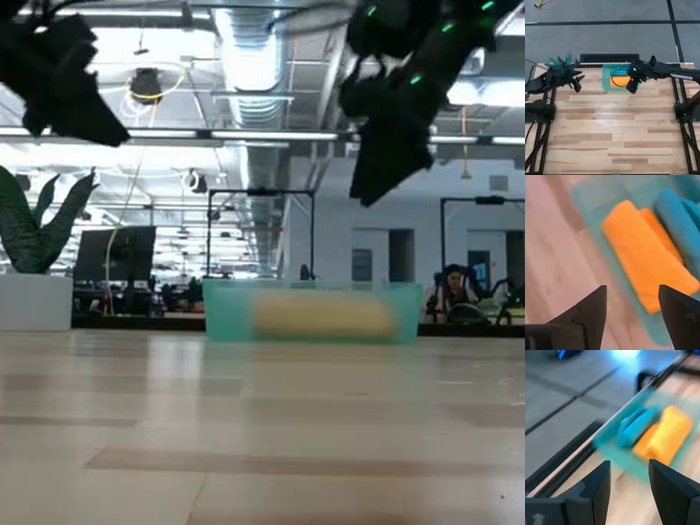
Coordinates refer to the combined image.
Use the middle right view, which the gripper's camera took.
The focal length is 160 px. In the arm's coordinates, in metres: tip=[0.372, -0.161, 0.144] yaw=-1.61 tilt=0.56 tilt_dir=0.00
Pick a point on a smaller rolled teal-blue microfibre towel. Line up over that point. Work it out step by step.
Smaller rolled teal-blue microfibre towel: pixel (690, 230)
Going straight down, the gripper lands at: (626, 293)
Gap right in the image ~ 0.100 m
Gap up in the image ~ 0.095 m
Image right, in the arm's axes = (cos(yaw), sin(yaw)) = (cos(-1.61), sin(-1.61)) = (-0.039, -0.999)
Image up, in the arm's axes = (-sin(yaw), cos(yaw)) = (0.999, -0.039)
Move = gap right * image right + gap up * image up = 0.100 * (-0.039, -0.999) + 0.095 * (0.999, -0.039) = (0.091, -0.104) m
New position = tip + move = (0.372, -0.161) + (0.091, -0.104) = (0.463, -0.265) m
Length of the move = sqrt(0.091**2 + (-0.104)**2) = 0.138 m
Already lined up (within 0.02 m)? 0.138 >= 0.02, so no
